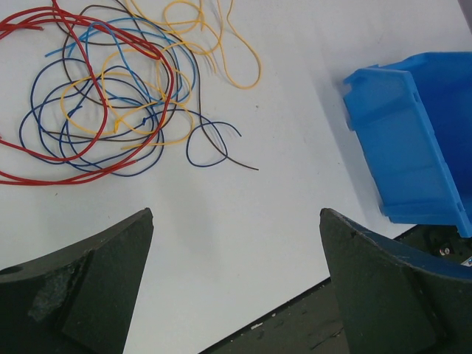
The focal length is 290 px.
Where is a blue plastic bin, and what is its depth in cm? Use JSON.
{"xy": [413, 147], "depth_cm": 35.2}
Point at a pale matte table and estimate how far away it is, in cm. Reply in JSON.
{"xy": [280, 222], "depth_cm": 37.1}
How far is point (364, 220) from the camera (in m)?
0.42
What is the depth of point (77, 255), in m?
0.09
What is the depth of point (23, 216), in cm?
28.0
